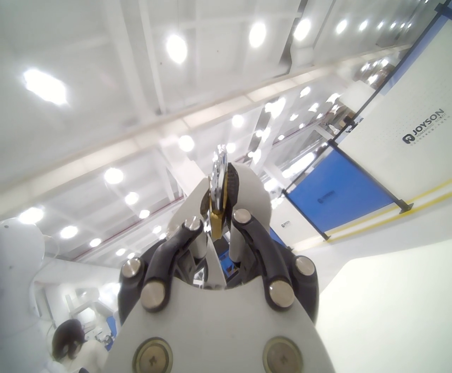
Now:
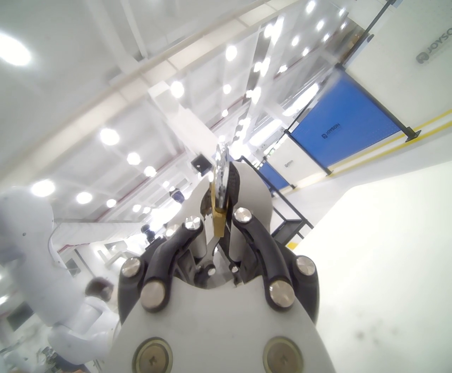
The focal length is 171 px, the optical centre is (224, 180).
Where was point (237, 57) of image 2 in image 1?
[242, 124]
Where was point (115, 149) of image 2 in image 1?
[115, 188]
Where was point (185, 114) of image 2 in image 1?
[189, 165]
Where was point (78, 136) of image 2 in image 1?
[84, 171]
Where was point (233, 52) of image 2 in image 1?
[239, 120]
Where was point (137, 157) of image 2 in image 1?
[136, 197]
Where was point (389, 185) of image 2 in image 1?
[387, 263]
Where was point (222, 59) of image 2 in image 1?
[229, 124]
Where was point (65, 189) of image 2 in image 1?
[52, 220]
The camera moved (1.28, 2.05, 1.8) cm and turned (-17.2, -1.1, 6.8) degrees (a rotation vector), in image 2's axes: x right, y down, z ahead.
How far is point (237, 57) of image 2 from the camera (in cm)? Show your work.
In image 1: (242, 124)
Lens distortion: small
Corrected for the turn = (242, 124) rotated by (17.2, 1.1, -6.8) degrees = (237, 56)
Parallax in y = 56 - 57 = -1 px, too small to triangulate
Depth ≈ 355.0 cm
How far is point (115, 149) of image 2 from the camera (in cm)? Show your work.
In image 1: (115, 188)
Lens distortion: small
Corrected for the turn = (115, 188) rotated by (17.2, 1.1, -6.8) degrees = (116, 149)
Parallax in x = 116 - 115 = 1 px, too small to triangulate
Depth ≈ 340.8 cm
